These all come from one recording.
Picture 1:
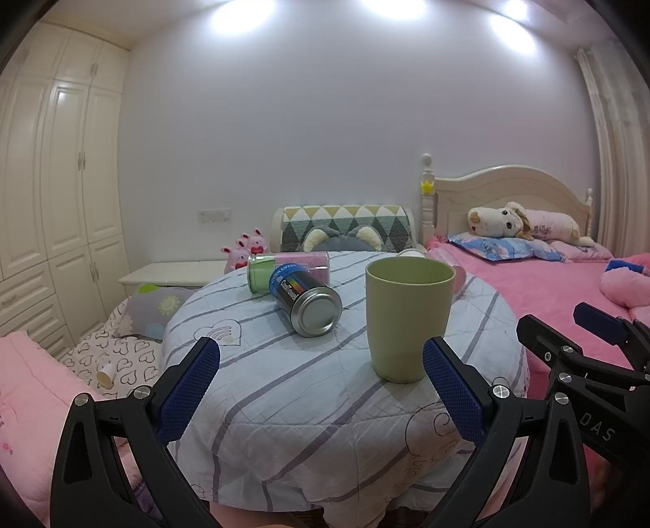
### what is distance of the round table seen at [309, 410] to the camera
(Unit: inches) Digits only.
7.0

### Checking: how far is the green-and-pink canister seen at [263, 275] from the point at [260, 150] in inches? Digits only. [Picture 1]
45.8

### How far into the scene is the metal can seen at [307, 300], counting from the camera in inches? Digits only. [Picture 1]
10.5

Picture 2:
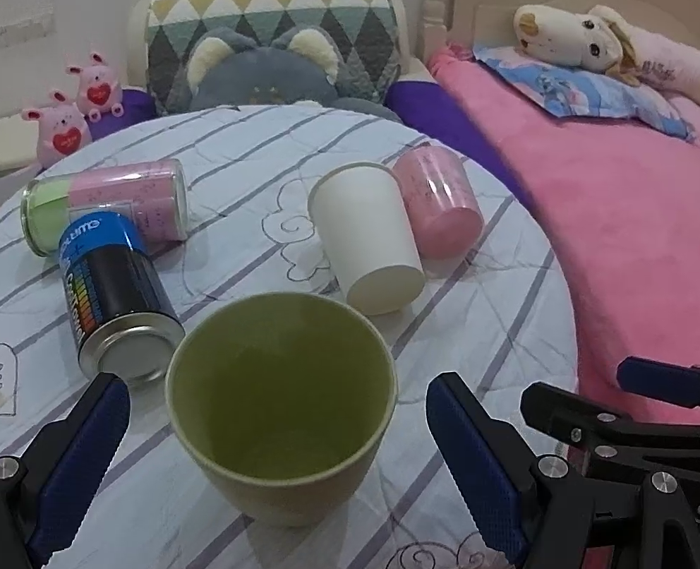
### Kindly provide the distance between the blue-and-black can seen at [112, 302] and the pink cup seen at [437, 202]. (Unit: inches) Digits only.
8.6

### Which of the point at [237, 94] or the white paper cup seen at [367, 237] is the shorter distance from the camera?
white paper cup seen at [367, 237]

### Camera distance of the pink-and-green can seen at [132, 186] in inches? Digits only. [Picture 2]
11.1

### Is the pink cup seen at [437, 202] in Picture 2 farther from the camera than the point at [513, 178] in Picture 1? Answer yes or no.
no

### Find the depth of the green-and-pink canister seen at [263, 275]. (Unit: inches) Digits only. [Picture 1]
15.3

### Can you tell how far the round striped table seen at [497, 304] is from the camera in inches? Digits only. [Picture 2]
11.8

